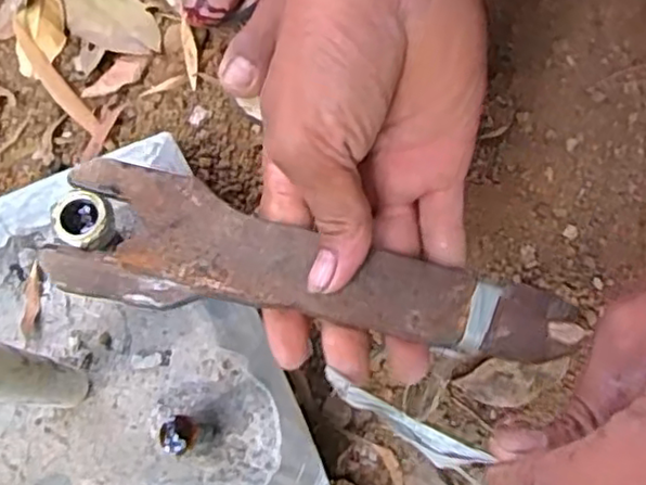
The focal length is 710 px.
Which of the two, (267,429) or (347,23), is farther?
(267,429)

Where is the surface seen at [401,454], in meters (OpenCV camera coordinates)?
(0.044, 0.120, 0.409)

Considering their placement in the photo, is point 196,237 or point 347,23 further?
point 196,237

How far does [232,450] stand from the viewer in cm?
33.6

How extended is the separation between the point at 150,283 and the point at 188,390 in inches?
3.27

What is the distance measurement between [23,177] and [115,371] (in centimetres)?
15.5

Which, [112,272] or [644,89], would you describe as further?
[644,89]

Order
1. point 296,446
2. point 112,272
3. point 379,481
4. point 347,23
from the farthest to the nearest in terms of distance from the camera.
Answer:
point 379,481
point 296,446
point 112,272
point 347,23

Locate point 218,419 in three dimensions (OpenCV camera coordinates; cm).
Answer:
(-5.0, 8.4, 33.9)

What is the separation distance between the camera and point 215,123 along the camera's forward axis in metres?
0.422

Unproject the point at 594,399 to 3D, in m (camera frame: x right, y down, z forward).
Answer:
(0.082, 0.047, 0.220)

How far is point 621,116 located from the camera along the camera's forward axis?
17.23 inches

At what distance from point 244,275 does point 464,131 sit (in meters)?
0.102

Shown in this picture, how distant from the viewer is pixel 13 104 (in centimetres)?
44.0

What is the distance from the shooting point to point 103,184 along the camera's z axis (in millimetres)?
289

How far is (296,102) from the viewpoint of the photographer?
0.244 metres

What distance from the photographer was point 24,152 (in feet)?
1.402

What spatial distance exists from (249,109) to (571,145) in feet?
0.643

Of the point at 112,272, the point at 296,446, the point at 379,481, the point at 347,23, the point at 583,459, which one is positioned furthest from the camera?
the point at 379,481

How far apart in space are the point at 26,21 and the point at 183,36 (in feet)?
0.340

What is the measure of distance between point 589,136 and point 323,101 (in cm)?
25.4

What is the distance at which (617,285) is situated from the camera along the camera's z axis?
16.62 inches

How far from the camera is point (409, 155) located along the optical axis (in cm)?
28.2
